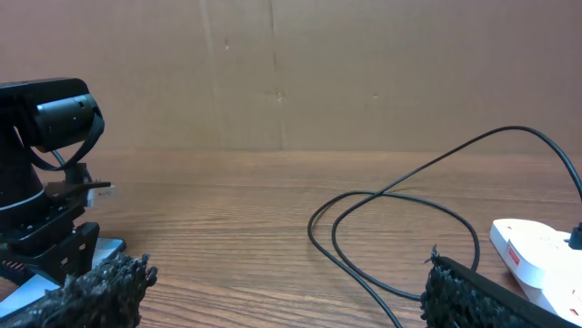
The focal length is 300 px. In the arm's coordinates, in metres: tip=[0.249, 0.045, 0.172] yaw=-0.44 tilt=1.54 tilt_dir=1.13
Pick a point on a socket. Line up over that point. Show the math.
Socket: pixel (536, 255)
Going straight down, the gripper lands: below the picture
Offset right in the picture ≈ 0.214 m
Offset up in the picture ≈ 0.132 m
Picture right, in the arm's axes = (cos(yaw), sin(yaw)) = (cos(-0.44), sin(-0.44)) = (0.905, -0.426)
Picture up, in the arm's axes = (-sin(yaw), cos(yaw)) = (0.426, 0.905)
Move = offset right × picture right + offset up × picture up = 0.214 × (0.905, -0.426) + 0.132 × (0.426, 0.905) = (0.250, 0.028) m
New position = tip + move = (0.249, 0.045) + (0.250, 0.028) = (0.499, 0.073) m
Length of the move = √(0.250² + 0.028²) = 0.252 m
Lined up to begin with (within 0.02 m)? 0.252 ≥ 0.02, so no
